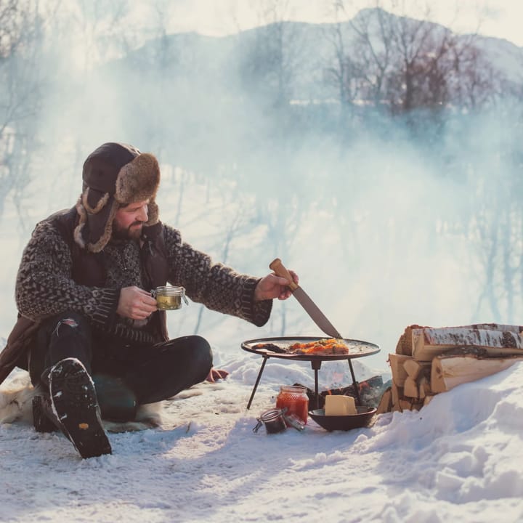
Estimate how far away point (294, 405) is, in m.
3.262
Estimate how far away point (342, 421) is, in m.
3.023
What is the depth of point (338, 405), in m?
3.092
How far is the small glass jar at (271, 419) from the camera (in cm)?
309.8
